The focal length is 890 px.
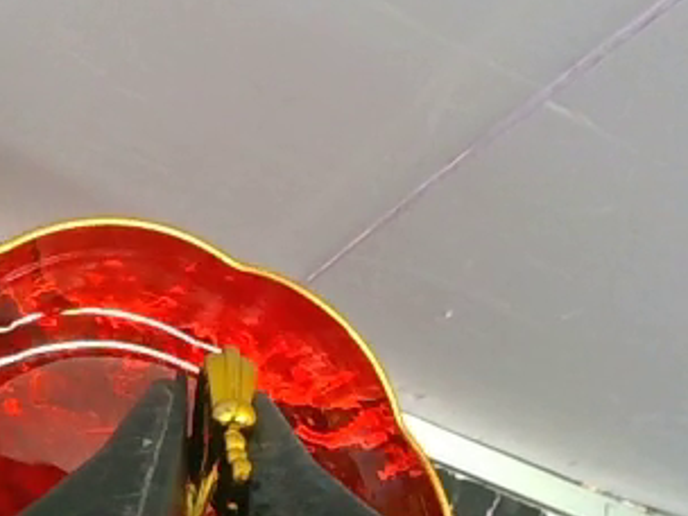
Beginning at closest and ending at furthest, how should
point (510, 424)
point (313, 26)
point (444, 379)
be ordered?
point (313, 26)
point (444, 379)
point (510, 424)

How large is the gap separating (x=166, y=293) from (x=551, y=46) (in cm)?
15.1

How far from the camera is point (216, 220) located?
408mm

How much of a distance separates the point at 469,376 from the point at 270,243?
0.147 m

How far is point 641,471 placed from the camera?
0.554m

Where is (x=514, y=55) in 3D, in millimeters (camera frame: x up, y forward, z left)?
(65, 297, -54)

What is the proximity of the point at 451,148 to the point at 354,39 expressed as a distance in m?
0.062

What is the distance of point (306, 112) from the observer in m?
0.336

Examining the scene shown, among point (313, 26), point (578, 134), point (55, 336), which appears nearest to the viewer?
point (55, 336)

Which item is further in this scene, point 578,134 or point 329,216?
point 329,216

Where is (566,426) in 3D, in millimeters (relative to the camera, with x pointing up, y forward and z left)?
(-96, 522, -125)

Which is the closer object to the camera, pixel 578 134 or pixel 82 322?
pixel 82 322

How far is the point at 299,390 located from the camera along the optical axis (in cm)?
22.8

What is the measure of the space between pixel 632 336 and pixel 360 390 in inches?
9.34

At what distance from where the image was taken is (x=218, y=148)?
362 millimetres

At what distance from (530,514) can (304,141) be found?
30.0cm

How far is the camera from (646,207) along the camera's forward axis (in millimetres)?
350

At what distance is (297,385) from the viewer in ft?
0.747

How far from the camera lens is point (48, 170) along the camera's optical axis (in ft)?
1.305

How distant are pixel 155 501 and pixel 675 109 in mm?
258

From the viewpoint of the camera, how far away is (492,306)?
1.406 ft

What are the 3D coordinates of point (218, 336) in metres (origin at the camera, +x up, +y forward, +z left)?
(-0.020, 0.224, 0.032)

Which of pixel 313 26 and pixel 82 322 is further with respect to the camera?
pixel 313 26
